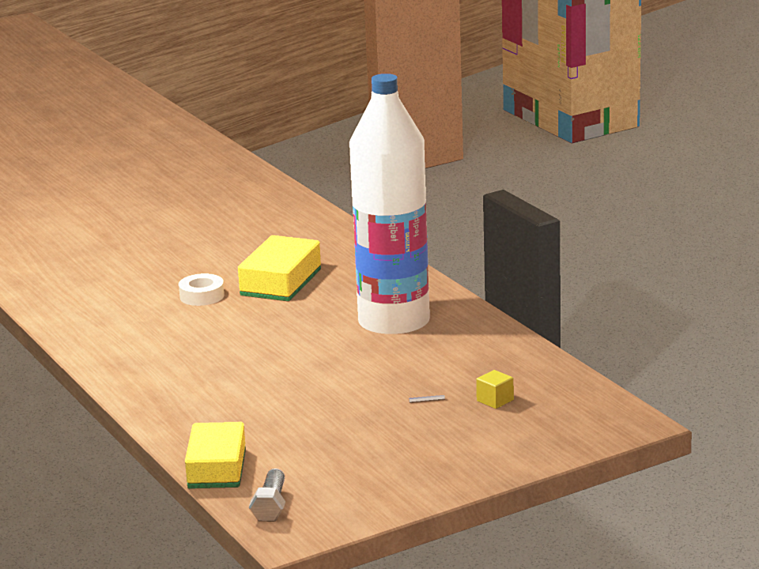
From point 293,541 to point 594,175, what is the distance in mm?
3367

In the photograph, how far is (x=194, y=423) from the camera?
2.20 meters

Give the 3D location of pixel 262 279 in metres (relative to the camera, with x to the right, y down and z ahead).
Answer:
(-0.147, -0.006, 2.563)

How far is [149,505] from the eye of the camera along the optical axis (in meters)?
3.82

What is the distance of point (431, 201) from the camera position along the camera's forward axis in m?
5.17

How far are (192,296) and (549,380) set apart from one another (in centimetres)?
49.5

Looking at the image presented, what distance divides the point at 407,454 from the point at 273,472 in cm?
15.9

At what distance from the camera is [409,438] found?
87.44 inches

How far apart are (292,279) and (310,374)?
222mm

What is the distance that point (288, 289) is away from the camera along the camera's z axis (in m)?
2.56

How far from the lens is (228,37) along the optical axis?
538.4cm

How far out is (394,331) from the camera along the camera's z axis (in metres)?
2.46

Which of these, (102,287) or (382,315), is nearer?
(382,315)

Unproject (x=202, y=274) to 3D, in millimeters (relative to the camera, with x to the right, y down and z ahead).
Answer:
(-226, -13, 2604)

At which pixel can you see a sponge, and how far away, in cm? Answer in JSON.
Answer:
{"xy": [215, 455], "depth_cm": 213.2}

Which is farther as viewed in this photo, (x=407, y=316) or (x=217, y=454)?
(x=407, y=316)

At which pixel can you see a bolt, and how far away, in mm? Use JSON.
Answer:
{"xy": [269, 497], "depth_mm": 2056}

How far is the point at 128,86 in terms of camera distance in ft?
11.09
